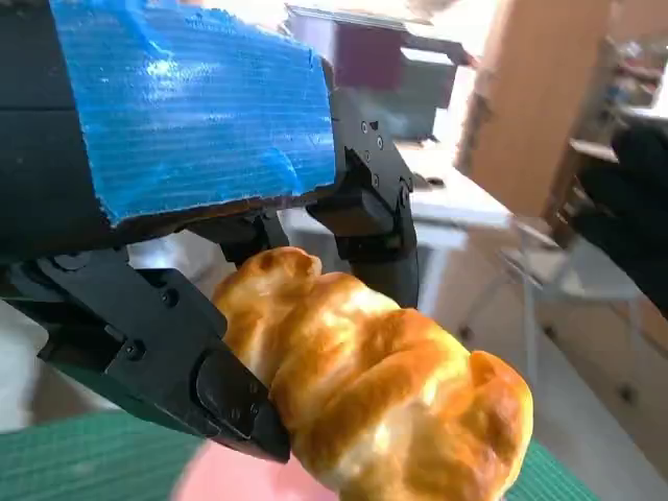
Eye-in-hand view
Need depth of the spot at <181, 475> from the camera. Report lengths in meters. 0.34 m or so.
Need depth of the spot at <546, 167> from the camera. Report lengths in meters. 3.48 m or so.
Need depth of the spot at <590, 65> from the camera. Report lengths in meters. 3.11 m or so.
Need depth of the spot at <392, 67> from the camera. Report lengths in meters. 1.25 m or so.
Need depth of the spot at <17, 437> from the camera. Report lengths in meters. 0.35 m or so.
